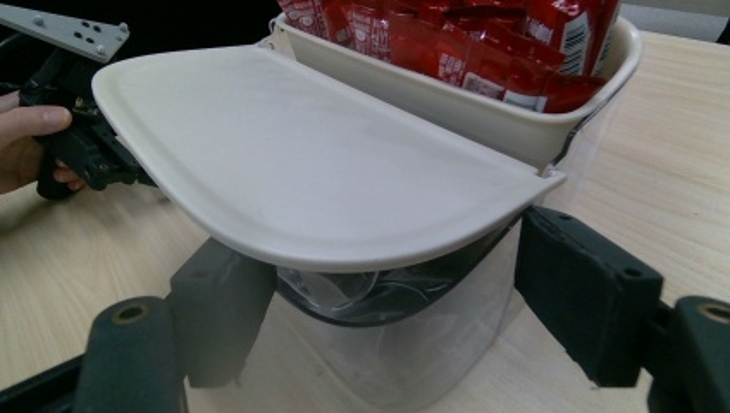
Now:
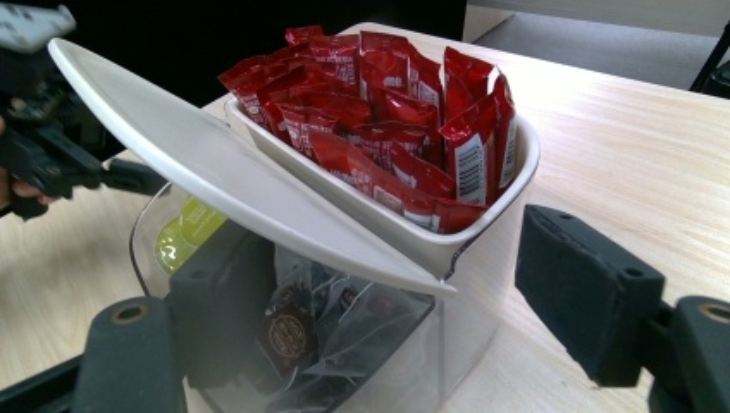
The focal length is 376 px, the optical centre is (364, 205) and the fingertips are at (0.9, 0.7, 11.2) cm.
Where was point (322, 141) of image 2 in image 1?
[402, 33]
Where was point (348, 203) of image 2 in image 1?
[431, 106]
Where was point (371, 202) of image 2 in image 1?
[462, 91]
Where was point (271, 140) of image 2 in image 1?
[334, 48]
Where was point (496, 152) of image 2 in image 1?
[595, 42]
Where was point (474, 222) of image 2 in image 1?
[587, 101]
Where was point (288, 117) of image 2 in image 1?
[357, 12]
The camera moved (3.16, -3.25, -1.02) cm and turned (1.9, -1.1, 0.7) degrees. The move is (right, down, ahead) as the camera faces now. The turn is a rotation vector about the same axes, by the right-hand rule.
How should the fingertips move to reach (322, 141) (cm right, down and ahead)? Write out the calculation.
In image 1: (402, 33)
Lens distortion: small
Without the rotation = (402, 33) rotated by (-1.9, 1.1, -0.7) degrees = (407, 47)
Shift in y = 47 - 141 = -94 px
Pixels from centre = 47 - 205 = -158 px
Depth = (focal length * move down - pixels from centre * move ahead) / shift = (376 * (-3.25) - (-158) * (-1.02)) / (-94) = (-1222 - 161.16) / (-94) = -1383.16 / (-94) = 14.7 cm
Right of the camera = (x - centre x) * depth / focal length = (322 - 364) * 14.7 / 376 = -1.6 cm
Down from the camera = (y - centre y) * depth / focal length = (141 - 205) * 14.7 / 376 = -2.5 cm
From the fingertips = (right, down, depth) - fingertips = (-1.6, -2.5, 14.7) - (0.9, 0.7, 11.2) = (-2.5, -3.2, 3.5) cm
Would the fingertips close on that exact spot? no
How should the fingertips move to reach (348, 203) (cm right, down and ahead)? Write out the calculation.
In image 1: (431, 106)
Lens distortion: small
Without the rotation = (431, 106) rotated by (-1.9, 1.1, -0.7) degrees = (437, 118)
Shift in x = 437 - 348 = 89 px
Pixels from centre = 437 - 364 = 73 px
Depth = (focal length * move right - pixels from centre * move ahead) / shift = (376 * 3.16 - 73 * (-1.02)) / 89 = (1188.16 - (-74.46)) / 89 = 1262.62 / 89 = 14.2 cm
Right of the camera = (x - centre x) * depth / focal length = (348 - 364) * 14.2 / 376 = -0.6 cm
Down from the camera = (y - centre y) * depth / focal length = (203 - 205) * 14.2 / 376 = -0.1 cm
From the fingertips = (right, down, depth) - fingertips = (-0.6, -0.1, 14.2) - (0.9, 0.7, 11.2) = (-1.5, -0.8, 3.0) cm
Would the fingertips close on that exact spot? no
